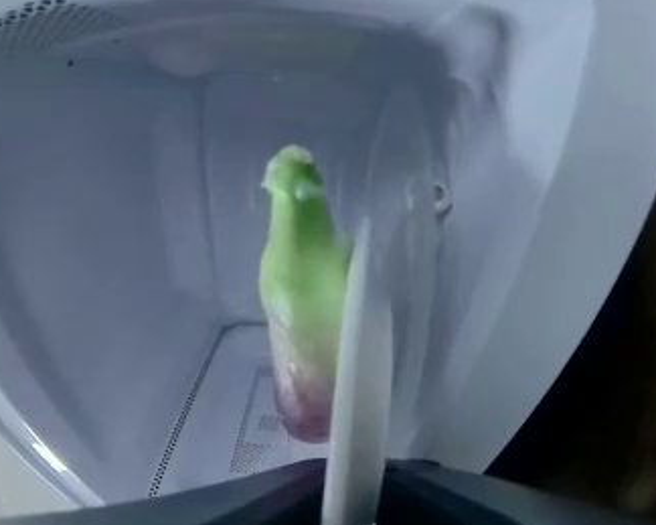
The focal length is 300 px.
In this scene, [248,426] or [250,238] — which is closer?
[248,426]

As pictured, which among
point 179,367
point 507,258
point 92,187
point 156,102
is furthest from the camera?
point 179,367

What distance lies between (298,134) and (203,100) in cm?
9.1

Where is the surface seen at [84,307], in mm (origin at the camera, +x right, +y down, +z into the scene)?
(-137, 21, 148)

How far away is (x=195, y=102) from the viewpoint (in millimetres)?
247

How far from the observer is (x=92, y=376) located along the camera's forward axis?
0.490 feet

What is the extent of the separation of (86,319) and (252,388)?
0.203 meters

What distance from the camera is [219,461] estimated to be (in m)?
0.228

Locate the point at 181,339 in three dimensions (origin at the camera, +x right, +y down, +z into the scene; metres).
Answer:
(-0.143, 0.071, 0.277)

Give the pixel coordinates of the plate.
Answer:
[365, 339]

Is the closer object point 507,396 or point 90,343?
point 507,396

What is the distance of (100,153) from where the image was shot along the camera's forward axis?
15.4 centimetres

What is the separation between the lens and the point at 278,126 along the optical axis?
28.1 centimetres

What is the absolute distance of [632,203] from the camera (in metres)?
0.049

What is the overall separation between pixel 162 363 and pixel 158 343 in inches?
0.75

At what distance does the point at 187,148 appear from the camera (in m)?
0.261

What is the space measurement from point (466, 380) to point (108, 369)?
20.4 centimetres

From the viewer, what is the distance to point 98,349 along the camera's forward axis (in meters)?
0.159
